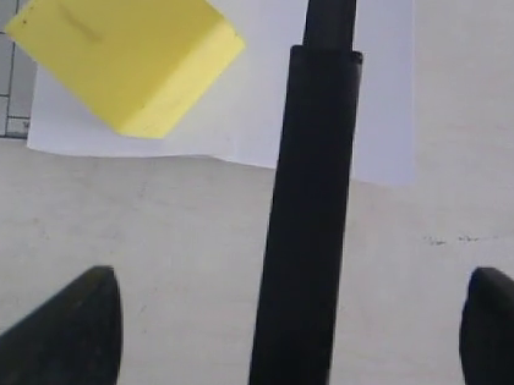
Against the black cutter blade as a reference, what is the depth of the white paper at (x=386, y=64) relative to the camera? Answer farther or closer. Answer: Farther.
Relative to the yellow cube at (x=122, y=27), how far left/right, up/down and forward/back is the black cutter blade at (x=312, y=248), using the camera's directions? Answer: Right 0.068 m, then down 0.068 m, then back 0.084 m.
To get the white paper at (x=386, y=64) to the horizontal middle of the wrist-camera image, which way does it need to be moved sideways? Answer: Left.
Tell me whether the black cutter blade needs to go down or up in the image to reach the white paper at (x=386, y=64). Answer: Up.
